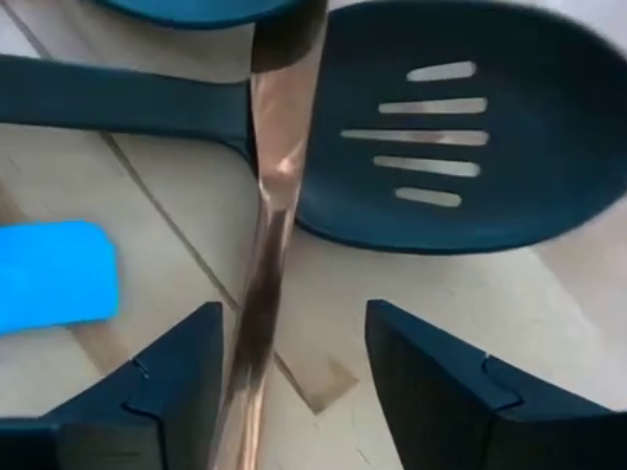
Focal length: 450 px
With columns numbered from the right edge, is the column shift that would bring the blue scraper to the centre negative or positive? Negative
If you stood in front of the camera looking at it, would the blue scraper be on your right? Yes
